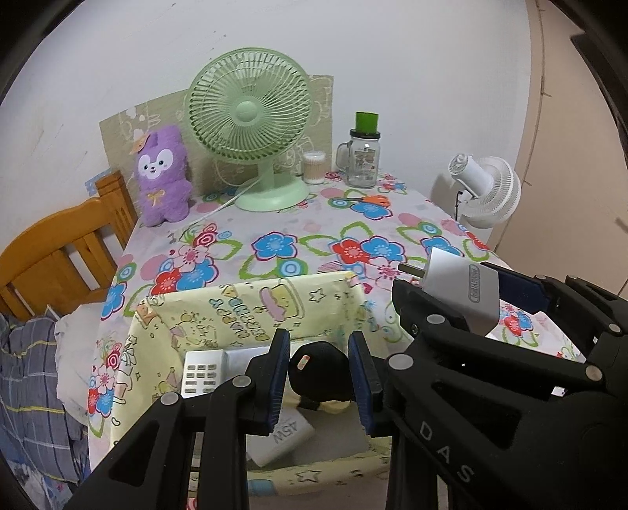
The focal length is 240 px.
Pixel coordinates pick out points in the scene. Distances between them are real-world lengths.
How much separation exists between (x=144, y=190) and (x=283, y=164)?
13.95 inches

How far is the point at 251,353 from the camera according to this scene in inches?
9.22

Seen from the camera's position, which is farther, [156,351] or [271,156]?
[271,156]

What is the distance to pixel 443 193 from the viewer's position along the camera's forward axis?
2.788ft

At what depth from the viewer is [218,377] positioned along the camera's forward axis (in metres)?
0.195

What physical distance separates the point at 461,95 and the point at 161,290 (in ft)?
3.380

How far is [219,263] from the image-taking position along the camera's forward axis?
0.353 meters

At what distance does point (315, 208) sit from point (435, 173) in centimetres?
59.8

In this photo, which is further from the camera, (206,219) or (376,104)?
(376,104)

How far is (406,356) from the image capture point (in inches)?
2.54

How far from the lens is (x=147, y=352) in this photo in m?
0.159

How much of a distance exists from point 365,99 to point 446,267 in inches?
24.77

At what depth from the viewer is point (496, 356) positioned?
0.053 metres

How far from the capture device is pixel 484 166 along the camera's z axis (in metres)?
0.657

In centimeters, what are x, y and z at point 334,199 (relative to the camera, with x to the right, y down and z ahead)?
(4.1, -16.3, 50.6)

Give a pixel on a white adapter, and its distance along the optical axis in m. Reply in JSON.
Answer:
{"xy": [281, 436], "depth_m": 0.154}

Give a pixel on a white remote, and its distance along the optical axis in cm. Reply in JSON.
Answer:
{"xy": [201, 373], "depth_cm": 19.7}

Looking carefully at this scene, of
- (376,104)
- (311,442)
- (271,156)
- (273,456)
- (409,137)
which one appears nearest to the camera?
(273,456)

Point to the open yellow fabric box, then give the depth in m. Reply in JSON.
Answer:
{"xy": [251, 310], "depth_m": 0.201}

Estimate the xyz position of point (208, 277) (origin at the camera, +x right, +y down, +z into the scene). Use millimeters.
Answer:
(-159, 5, 332)
